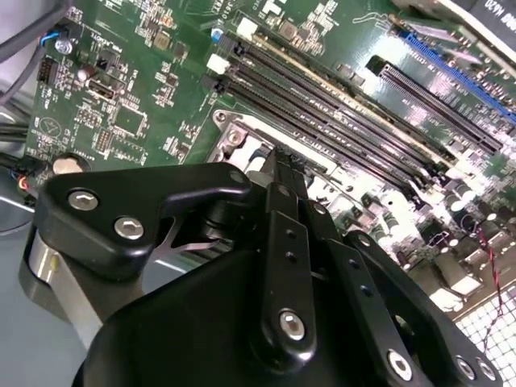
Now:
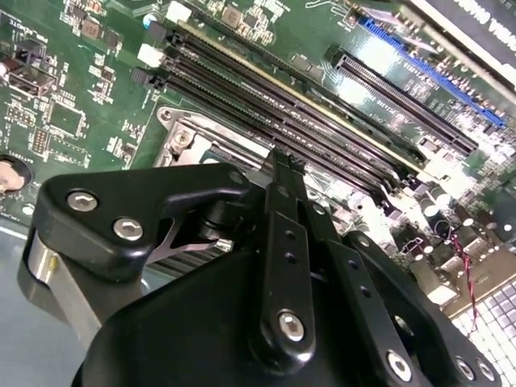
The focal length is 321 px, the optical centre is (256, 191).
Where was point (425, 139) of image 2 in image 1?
[453, 140]
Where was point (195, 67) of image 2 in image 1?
[252, 74]
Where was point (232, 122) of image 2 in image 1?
[281, 123]
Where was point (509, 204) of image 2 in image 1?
out of view
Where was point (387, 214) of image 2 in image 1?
[418, 209]
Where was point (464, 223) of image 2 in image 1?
[488, 218]
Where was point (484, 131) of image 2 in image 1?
[508, 133]
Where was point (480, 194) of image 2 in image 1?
[502, 191]
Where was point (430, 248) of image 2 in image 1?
[456, 241]
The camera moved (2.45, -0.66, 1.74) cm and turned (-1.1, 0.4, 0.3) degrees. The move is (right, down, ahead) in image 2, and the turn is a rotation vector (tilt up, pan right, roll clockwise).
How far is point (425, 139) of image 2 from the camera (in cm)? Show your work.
In image 1: (453, 140)
Lens distortion: small
Without the rotation = (453, 140) rotated by (1.1, -0.4, -0.3) degrees = (450, 133)
Parallax in x = 450 − 425 = 25 px
Pixels from centre = 450 − 256 = 194 px
Depth = (focal length × move right − pixels from centre × move ahead) ÷ parallax = (321 × 2.45 − 194 × 1.74) ÷ 25 = (786.45 − 337.56) ÷ 25 = 448.89 ÷ 25 = 18.0 cm
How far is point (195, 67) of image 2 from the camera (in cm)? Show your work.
In image 1: (252, 74)
Lens distortion: small
Without the rotation = (252, 74) rotated by (1.1, -0.4, -0.3) degrees = (249, 67)
Parallax in x = 249 − 195 = 54 px
Pixels from centre = 249 − 256 = -7 px
Depth = (focal length × move right − pixels from centre × move ahead) ÷ parallax = (321 × 2.45 − (-7) × 1.74) ÷ 54 = (786.45 − (-12.18)) ÷ 54 = 798.63 ÷ 54 = 14.8 cm
